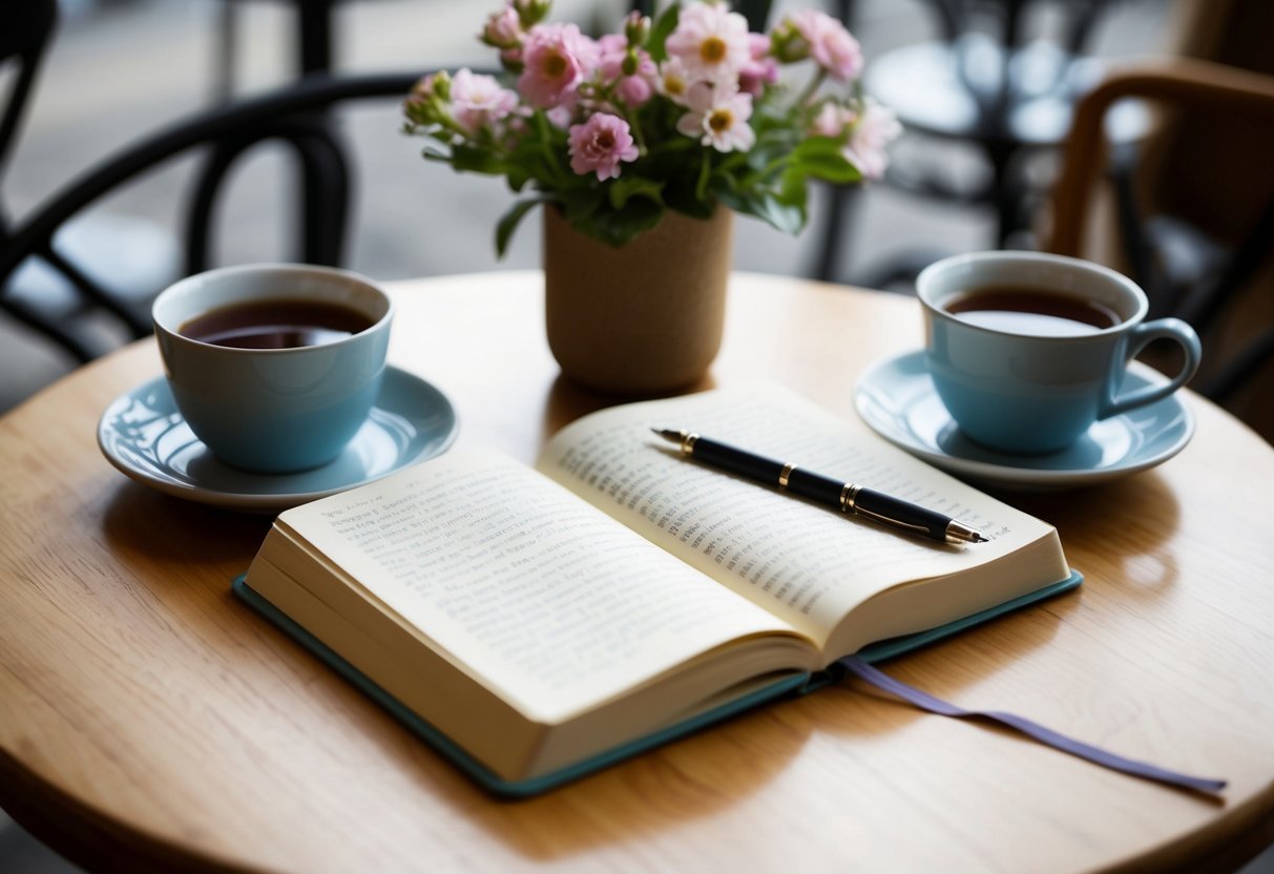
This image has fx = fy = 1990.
1. For my lab report, what is the width of the pale blue cup at [1039, 366]? Reply in plain English.
Probably around 8.3 cm.
2. Can you tell me whether the black fountain pen at [821, 490] or the open book at [626, 582] is the bigger object? Reply in plain English.
The open book.
3. gripper aperture needed for the black fountain pen at [821, 490]? Reply in plain English.
roughly 1.0 cm
4. If you measured the longest edge of the teal book cover at [641, 743] and of the blue patterned saucer at [220, 484], which would be greater? Reply in plain English.
The teal book cover wins.
5. Guess how far the teal book cover at [641, 743] is from the lens. Reply in plain English.
That's 67.4 cm.
